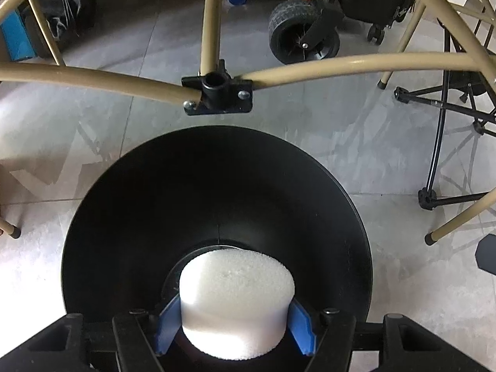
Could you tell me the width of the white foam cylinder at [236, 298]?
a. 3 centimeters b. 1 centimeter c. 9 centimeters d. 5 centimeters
d

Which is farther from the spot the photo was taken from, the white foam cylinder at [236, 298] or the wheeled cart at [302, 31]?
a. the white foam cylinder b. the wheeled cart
b

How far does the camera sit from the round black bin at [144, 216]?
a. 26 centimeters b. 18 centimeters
a

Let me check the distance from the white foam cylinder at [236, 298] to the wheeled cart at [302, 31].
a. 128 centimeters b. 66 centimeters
b

